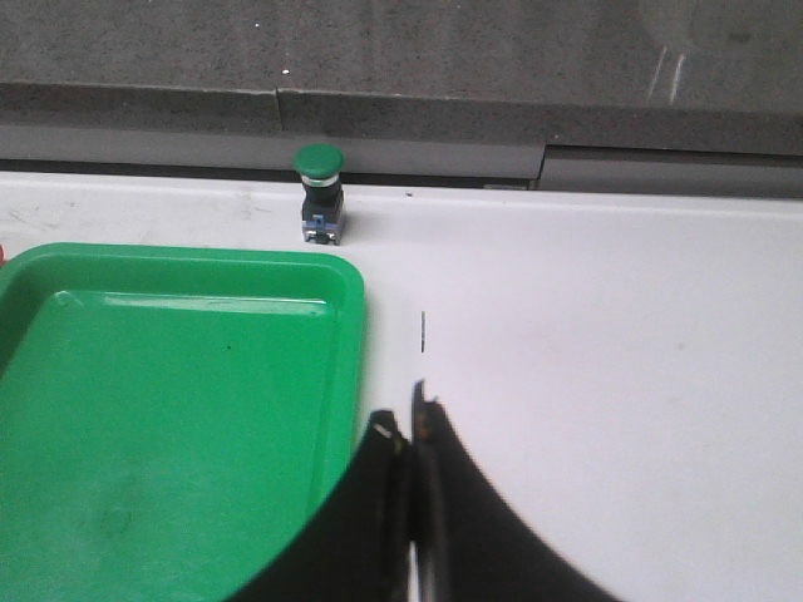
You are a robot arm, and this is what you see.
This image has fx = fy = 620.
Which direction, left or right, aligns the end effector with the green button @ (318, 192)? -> Hmm, left.
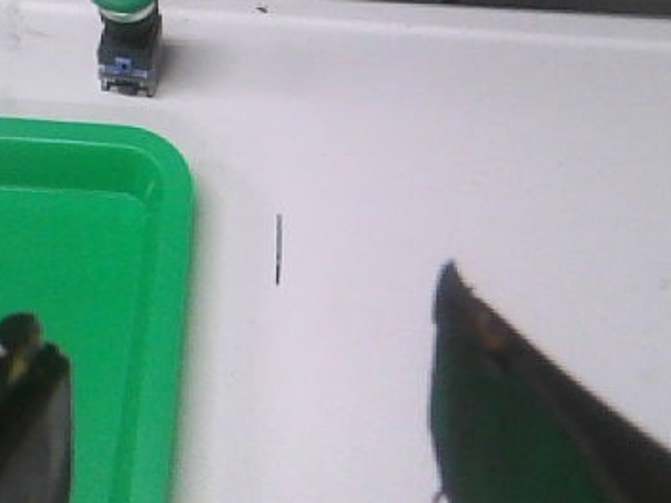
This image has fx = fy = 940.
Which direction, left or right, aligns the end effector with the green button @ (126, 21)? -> Hmm, left.
